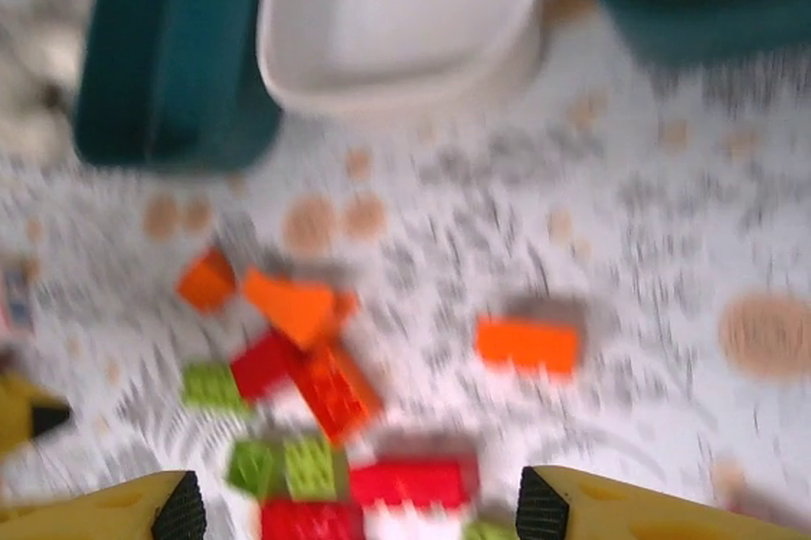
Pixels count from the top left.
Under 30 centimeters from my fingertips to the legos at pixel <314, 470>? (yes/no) Yes
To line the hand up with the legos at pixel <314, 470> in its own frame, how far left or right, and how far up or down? Left 2.3 centimeters / down 16.7 centimeters
